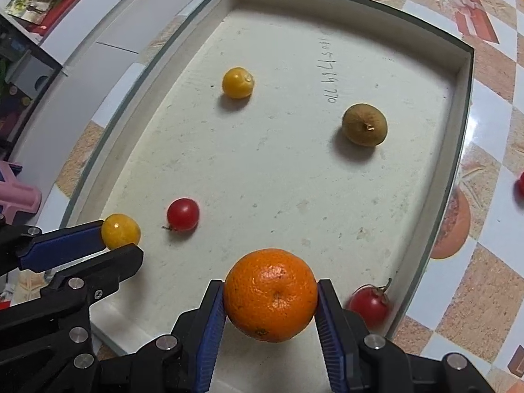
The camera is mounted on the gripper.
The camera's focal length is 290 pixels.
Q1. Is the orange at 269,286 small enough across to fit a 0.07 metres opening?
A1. yes

